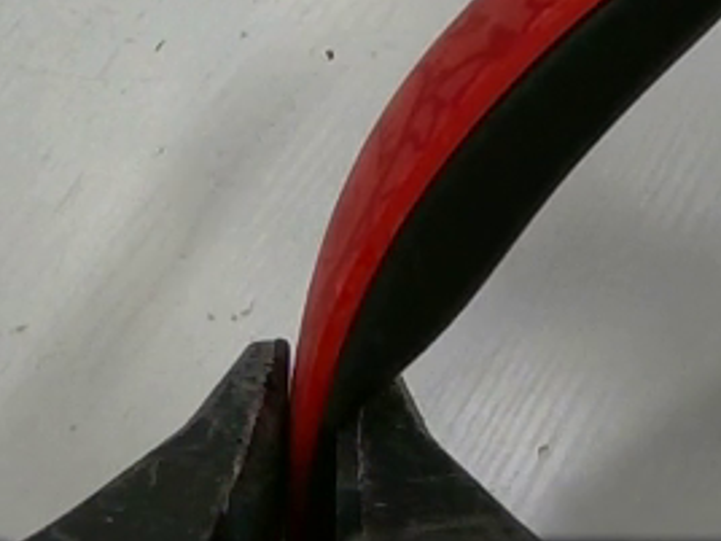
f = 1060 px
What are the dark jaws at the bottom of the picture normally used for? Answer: They are used to grip and hold objects.
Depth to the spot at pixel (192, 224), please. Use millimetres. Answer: 276
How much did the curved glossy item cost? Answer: I can't tell from the photo.
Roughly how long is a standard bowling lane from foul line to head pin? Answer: About 18 metres (60 feet)
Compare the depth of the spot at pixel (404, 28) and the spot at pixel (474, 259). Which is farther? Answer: spot at pixel (404, 28)
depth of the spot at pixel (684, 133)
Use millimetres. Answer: 290
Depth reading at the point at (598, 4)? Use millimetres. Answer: 95
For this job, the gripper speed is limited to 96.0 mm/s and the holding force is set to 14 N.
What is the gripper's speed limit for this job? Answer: The gripper's speed limit is 96.0 mm/s.
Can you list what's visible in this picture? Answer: A curved red and black object, dark gripper jaws, a pale scuffed surface
